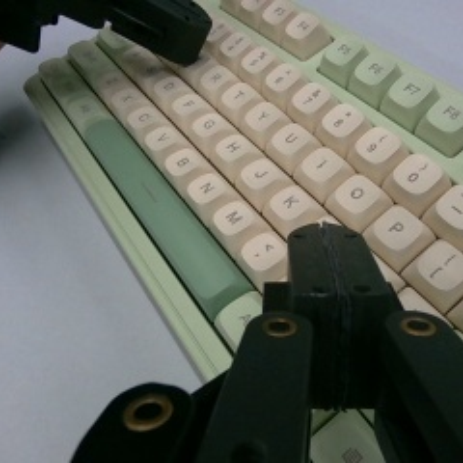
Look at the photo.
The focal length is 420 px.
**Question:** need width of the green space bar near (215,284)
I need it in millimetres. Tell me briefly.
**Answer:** Approximately 18 mm.

